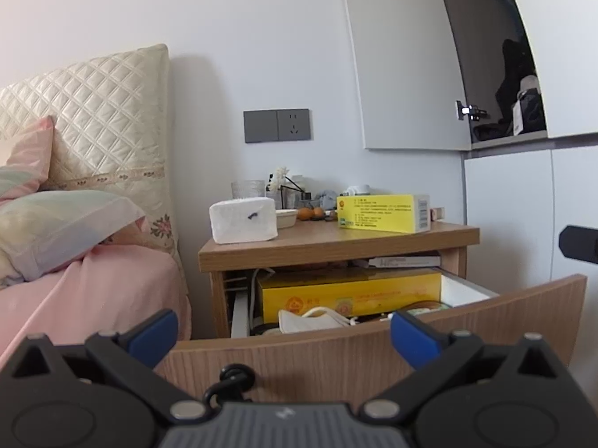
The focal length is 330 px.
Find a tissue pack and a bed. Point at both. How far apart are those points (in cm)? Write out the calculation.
Tissue pack: at (244, 221), depth: about 43.8 cm
Bed: at (46, 287), depth: about 29.6 cm
Difference across the image: about 22.9 cm
Depth difference = 43.8 - 29.6 = 14.2 cm
Distance = sqrt(difference across the image^2 + depth difference^2) = sqrt(22.9^2 + 14.2^2) = 26.9 cm
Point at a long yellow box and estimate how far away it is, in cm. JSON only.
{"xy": [347, 292], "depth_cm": 43.0}
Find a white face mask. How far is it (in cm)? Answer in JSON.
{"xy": [312, 321], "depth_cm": 38.3}
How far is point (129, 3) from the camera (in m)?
0.712
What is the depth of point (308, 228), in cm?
55.4
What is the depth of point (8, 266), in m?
0.300
